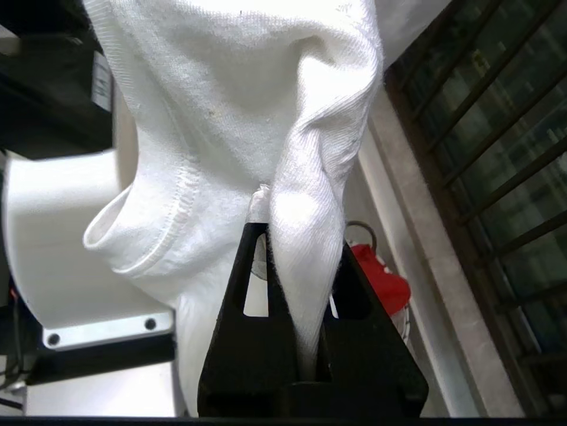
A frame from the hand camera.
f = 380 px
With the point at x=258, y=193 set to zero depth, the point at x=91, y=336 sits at 170 mm.
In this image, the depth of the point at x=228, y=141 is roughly 124 mm.
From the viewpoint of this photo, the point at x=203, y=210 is 151 mm away.
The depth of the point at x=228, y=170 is 137 mm.
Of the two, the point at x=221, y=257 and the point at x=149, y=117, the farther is the point at x=221, y=257.
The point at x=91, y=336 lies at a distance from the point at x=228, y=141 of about 266 mm.
